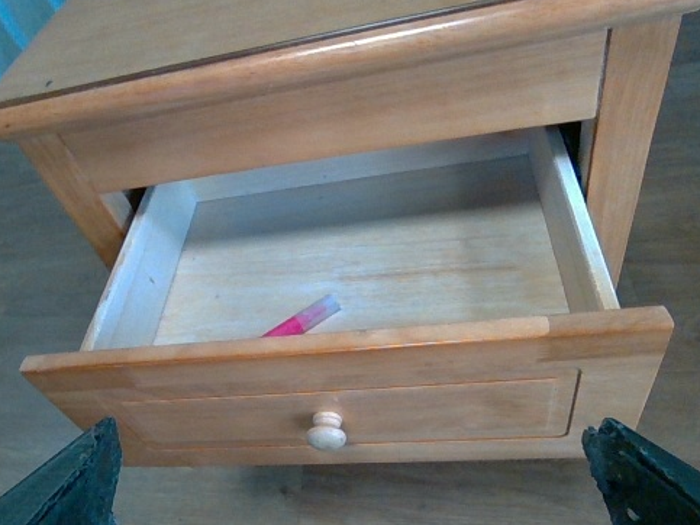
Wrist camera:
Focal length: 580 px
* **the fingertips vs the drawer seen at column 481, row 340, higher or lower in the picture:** lower
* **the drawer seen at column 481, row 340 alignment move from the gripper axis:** 8.3 cm to the right, 9.1 cm down
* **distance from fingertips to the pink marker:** 36.3 cm
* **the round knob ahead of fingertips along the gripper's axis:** 18.4 cm
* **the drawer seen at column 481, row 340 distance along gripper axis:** 16.5 cm
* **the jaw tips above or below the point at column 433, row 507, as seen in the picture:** above
